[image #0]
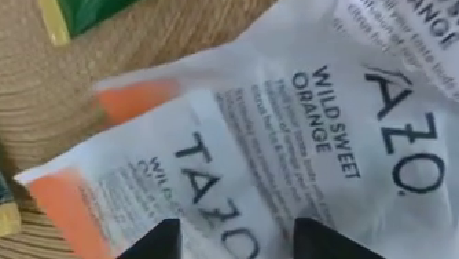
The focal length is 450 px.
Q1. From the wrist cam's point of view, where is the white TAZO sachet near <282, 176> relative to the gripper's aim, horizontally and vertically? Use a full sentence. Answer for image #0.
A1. To point right at the white TAZO sachet near <282, 176>, I need to shift 0.9 cm right and 1.5 cm up.

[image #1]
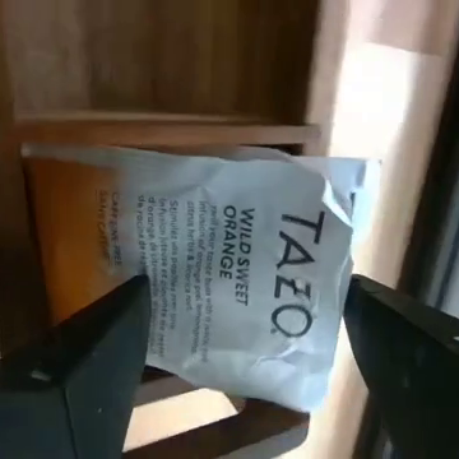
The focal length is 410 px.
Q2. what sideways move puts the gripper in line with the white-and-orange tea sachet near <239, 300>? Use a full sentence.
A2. The TCP must translate sideways to align with the white-and-orange tea sachet near <239, 300>, by 0.5 cm left.

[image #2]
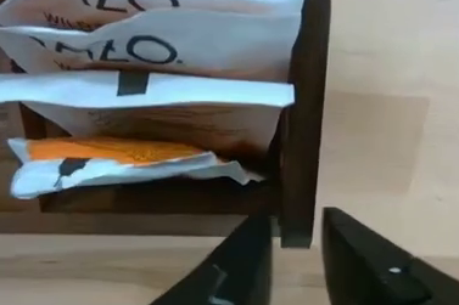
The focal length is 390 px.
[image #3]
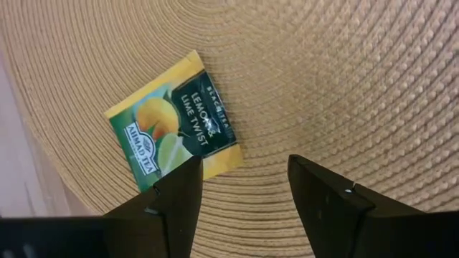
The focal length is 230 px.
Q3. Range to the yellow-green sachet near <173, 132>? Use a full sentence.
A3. Relative to the camera, the yellow-green sachet near <173, 132> sits at a depth of 13.8 cm.

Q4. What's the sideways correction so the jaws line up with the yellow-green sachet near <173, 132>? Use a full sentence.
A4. To line the gripper up with the yellow-green sachet near <173, 132>, it needs to move 4.2 cm left.

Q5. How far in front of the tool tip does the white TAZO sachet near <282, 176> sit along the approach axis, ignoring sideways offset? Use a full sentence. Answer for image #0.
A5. The forward offset of the white TAZO sachet near <282, 176> from the gripper's fingertips along the gripper's axis is 0.8 cm.

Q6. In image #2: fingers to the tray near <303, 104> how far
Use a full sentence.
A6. The separation between the fingertips and the tray near <303, 104> measures 3.5 cm.

